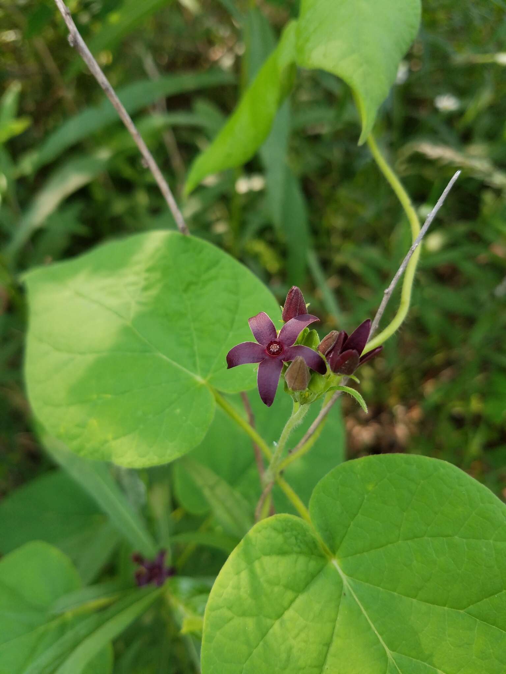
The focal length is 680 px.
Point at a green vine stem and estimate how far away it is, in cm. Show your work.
Position in the image: (413, 234)
Edges: (371, 133), (397, 327)
Size in the image = √((397 − 371)² + (327 − 133)²) = 196 px
Physical size ≈ 5.5 cm
Distance from the camera = focal length × physical size ÷ size in the image = 680 × 5.5 ÷ 196 = 19.1 cm
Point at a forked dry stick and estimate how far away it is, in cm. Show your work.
Position in the image: (381, 308)
Edges: (292, 453), (458, 170)
Size in the image = √((458 − 292)² + (453 − 170)²) = 328 px
Physical size ≈ 8.0 cm
Distance from the camera = focal length × physical size ÷ size in the image = 680 × 8.0 ÷ 328 = 16.6 cm
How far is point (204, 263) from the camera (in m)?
0.208
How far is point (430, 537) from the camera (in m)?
0.162
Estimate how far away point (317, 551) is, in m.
0.164
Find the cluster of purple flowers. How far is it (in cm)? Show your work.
Position in the image: (287, 352)
Edges: (229, 350), (380, 346)
Size in the image = √((380 − 229)² + (350 − 346)²) = 151 px
Physical size ≈ 3.3 cm
Distance from the camera = focal length × physical size ÷ size in the image = 680 × 3.3 ÷ 151 = 14.9 cm
